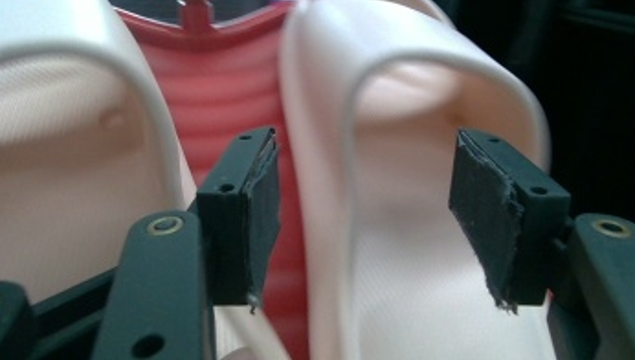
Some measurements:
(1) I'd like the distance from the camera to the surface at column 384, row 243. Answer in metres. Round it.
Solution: About 0.19 m.
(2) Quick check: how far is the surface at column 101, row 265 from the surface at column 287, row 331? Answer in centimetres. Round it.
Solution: About 8 cm.
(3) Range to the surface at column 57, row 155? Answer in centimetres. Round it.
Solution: About 18 cm.
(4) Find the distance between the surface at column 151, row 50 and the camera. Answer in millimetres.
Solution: About 216 mm.
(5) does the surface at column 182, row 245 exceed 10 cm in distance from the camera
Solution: Nope.
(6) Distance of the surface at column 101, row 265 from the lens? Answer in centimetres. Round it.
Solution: About 16 cm.
